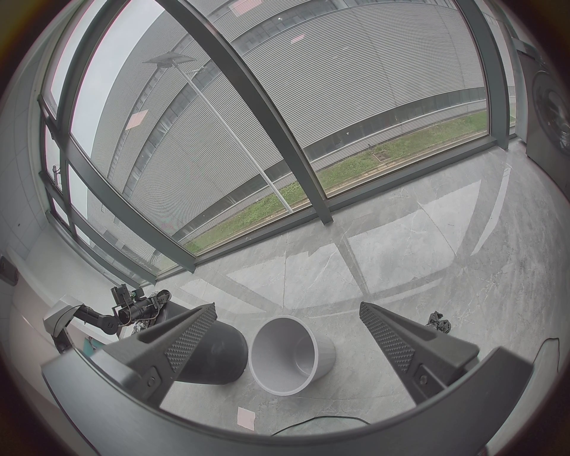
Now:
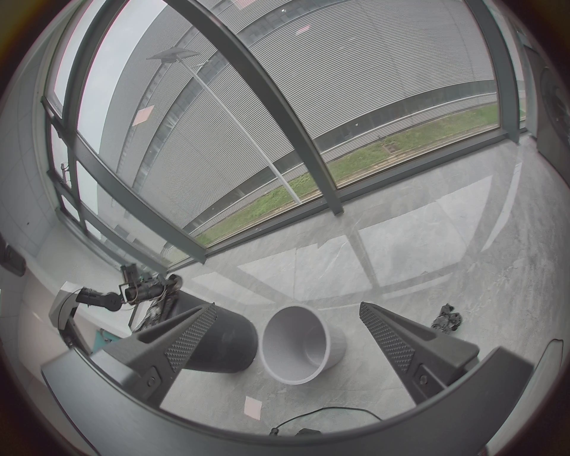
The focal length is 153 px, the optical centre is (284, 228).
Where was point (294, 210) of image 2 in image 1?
[284, 219]
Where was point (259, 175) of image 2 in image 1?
[250, 183]
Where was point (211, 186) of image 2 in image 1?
[201, 194]
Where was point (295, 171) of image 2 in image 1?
[285, 179]
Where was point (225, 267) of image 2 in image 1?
[214, 276]
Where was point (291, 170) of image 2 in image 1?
[281, 178]
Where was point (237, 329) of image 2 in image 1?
[227, 340]
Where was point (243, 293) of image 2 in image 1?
[233, 302]
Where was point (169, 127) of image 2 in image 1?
[162, 132]
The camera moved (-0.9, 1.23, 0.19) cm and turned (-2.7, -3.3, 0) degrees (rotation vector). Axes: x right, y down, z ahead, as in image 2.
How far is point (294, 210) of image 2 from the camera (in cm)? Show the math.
Match in image 1: (284, 219)
Lens distortion: small
Without the rotation = (284, 219) rotated by (2.7, 3.3, 0) degrees = (293, 212)
Disparity in y = 212 - 210 = 2 px, too small to triangulate
Depth: about 108.9 cm
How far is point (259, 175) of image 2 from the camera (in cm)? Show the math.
Match in image 1: (250, 183)
Lens distortion: small
Without the rotation = (250, 183) rotated by (2.7, 3.3, 0) degrees = (259, 176)
Disparity in y = 176 - 175 = 1 px, too small to triangulate
Depth: about 91.0 cm
